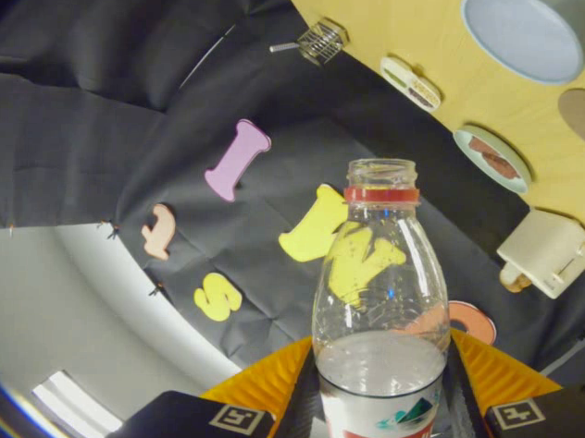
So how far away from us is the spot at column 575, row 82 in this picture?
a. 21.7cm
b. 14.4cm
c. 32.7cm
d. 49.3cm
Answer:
b
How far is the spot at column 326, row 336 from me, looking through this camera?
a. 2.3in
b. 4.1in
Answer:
b
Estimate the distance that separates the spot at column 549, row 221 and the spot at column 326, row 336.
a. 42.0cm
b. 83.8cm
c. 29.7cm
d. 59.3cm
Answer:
d
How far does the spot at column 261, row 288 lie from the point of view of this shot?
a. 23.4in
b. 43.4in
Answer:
b
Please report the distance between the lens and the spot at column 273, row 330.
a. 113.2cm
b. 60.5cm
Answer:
a
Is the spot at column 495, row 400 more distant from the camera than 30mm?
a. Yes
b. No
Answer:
a
